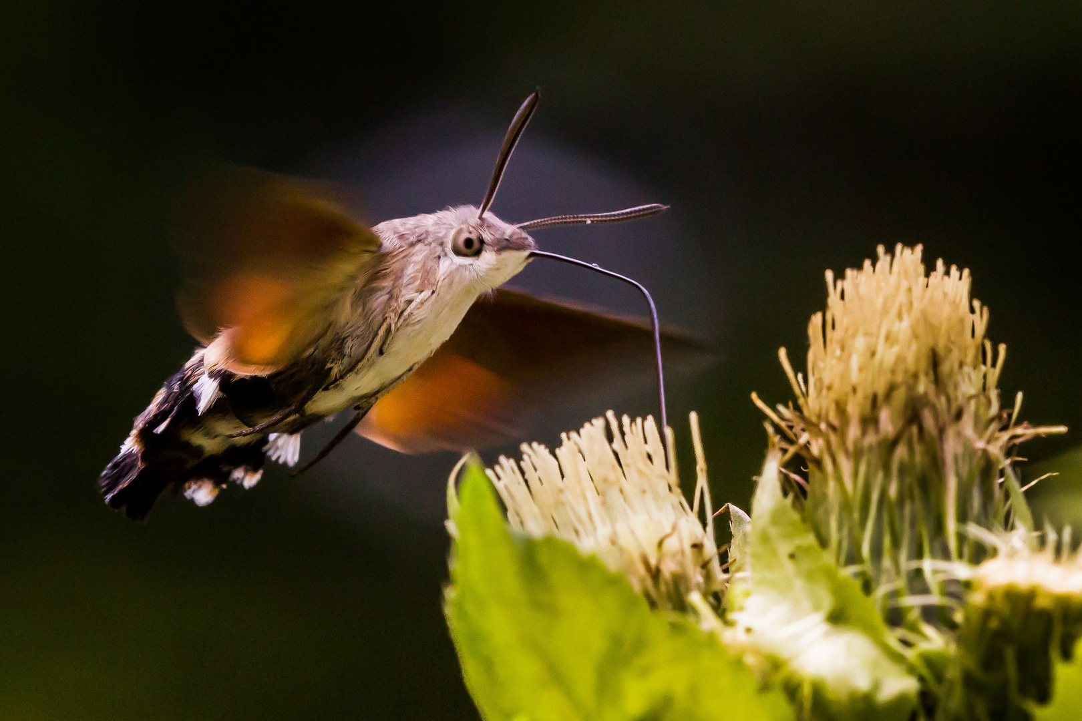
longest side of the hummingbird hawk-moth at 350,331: 4.6 cm
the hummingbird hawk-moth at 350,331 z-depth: 8.1 cm
